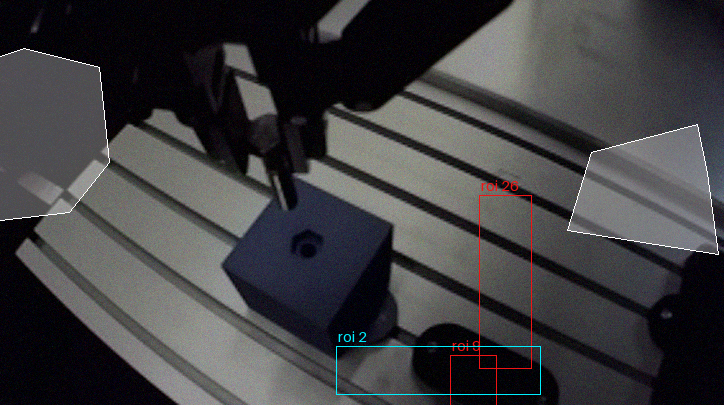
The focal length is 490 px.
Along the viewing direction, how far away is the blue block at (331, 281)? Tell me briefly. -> Its depth is about 27.3 cm.
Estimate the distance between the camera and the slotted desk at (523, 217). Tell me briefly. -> Roughly 37.0 cm.
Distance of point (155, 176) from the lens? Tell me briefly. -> It's 40.2 cm away.
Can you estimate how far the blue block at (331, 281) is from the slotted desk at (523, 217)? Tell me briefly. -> It's about 17.6 cm.
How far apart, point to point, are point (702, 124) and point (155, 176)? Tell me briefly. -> Around 52.7 cm.
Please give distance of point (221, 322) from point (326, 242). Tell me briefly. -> roughly 11.0 cm
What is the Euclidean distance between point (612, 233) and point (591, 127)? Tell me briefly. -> The distance is about 10.2 cm.
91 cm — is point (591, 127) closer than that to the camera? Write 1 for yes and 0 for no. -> 1
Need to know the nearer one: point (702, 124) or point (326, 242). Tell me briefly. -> Point (326, 242) sits closer.
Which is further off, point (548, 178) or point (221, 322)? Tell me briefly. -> Probably point (548, 178).
